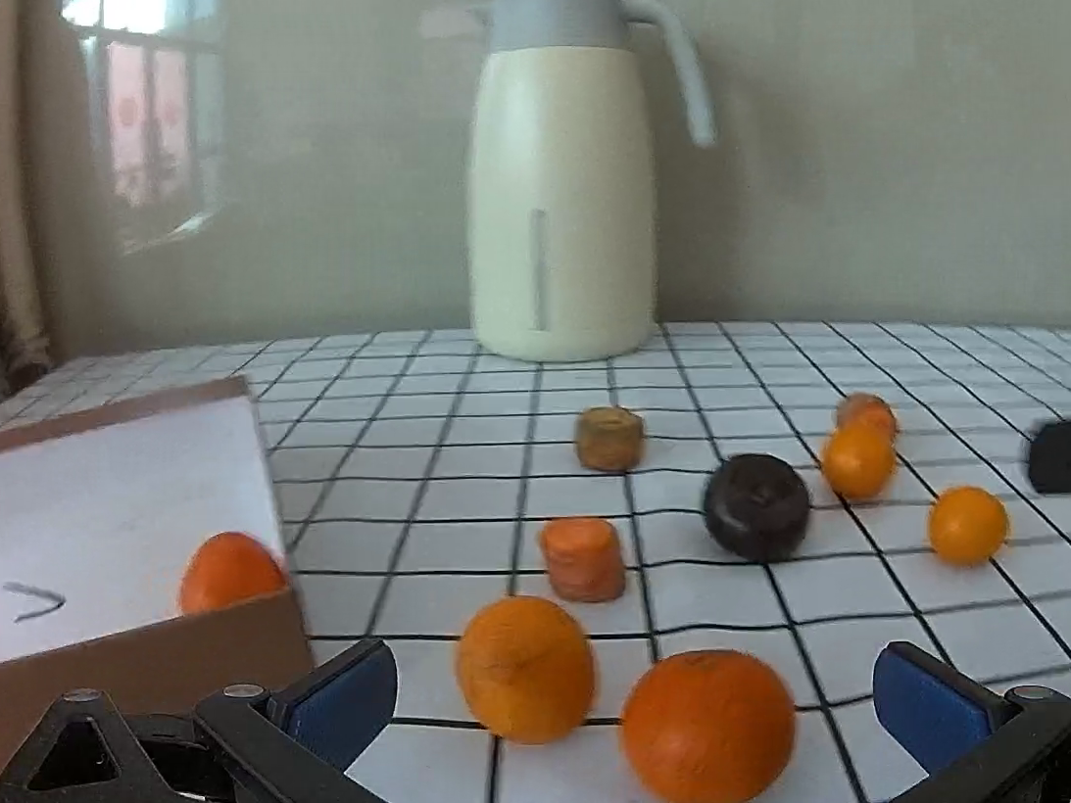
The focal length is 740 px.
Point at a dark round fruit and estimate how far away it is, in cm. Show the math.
Position in the image: (754, 498)
Edge pixels: (706, 487), (807, 526)
Apparent size = sqrt((807 - 706)^2 + (526 - 487)^2) = 108 px
Physical size: about 4.1 cm
Distance = focal length * physical size / apparent size = 740 * 4.1 / 108 = 28.1 cm
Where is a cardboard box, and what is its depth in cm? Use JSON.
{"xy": [20, 565], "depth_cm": 23.9}
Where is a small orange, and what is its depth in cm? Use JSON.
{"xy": [967, 526], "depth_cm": 25.7}
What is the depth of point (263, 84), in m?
0.51
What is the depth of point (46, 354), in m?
0.56
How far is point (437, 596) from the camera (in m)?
0.25
